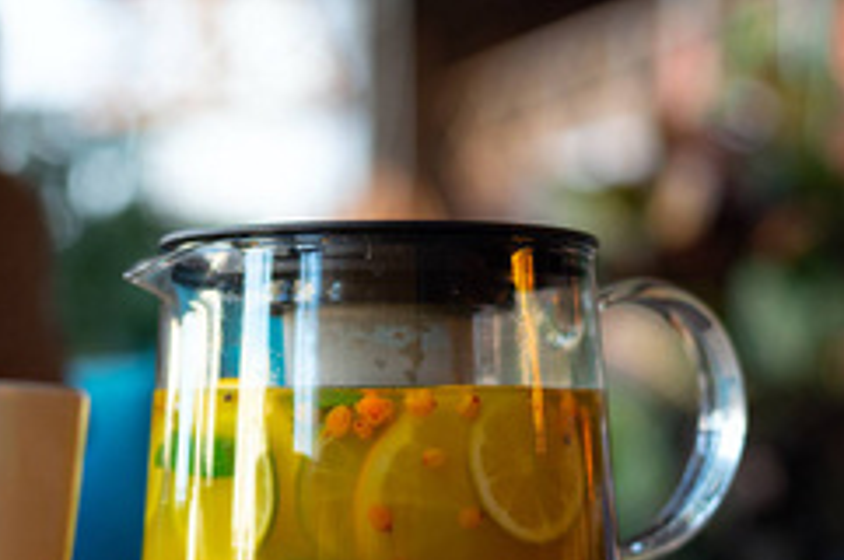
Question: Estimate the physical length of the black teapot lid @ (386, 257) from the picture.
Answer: Around 12.5 cm long.

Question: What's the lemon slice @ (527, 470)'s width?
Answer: Around 4.2 cm across.

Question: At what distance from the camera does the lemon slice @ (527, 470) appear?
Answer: 78.8 cm, roughly.

